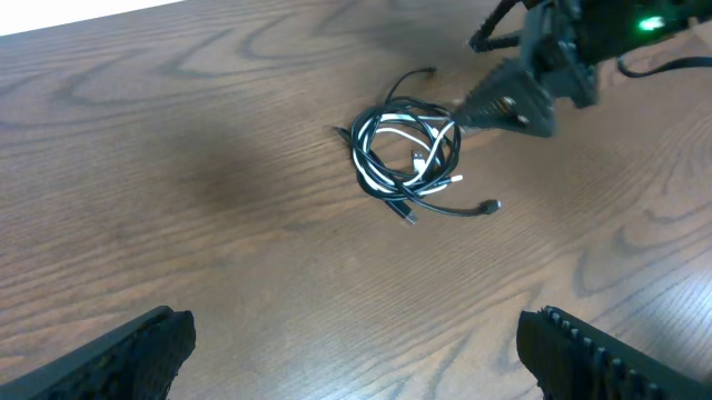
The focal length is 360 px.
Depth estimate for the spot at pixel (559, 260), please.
The spot at pixel (559, 260) lies at roughly 44.0 centimeters from the camera.
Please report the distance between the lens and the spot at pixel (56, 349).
From the viewpoint of this photo, the spot at pixel (56, 349) is 30.8 centimeters away.
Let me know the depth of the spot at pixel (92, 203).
The range from the camera to the spot at pixel (92, 203) is 35.8 centimeters.
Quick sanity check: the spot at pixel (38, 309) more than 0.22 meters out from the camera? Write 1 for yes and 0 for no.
1
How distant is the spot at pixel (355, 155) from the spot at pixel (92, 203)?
The Euclidean distance from the spot at pixel (92, 203) to the spot at pixel (355, 155) measures 27.7 centimeters.
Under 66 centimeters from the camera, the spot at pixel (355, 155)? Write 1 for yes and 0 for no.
1
